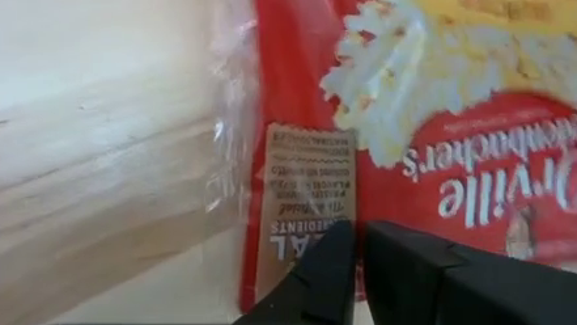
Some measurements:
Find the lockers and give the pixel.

No lockers in view, so I can't say.

Taking depth into account, what's the distance between point [32, 243] and the brown label panel at [304, 190]?

Roughly 0.064 m

Using depth, how far is point [287, 4] from point [416, 72]?

Roughly 0.042 m

Give the depth of point [267, 89] relative to the camera.

Roughly 0.112 m

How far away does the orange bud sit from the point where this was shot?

I don't see an orange bud.

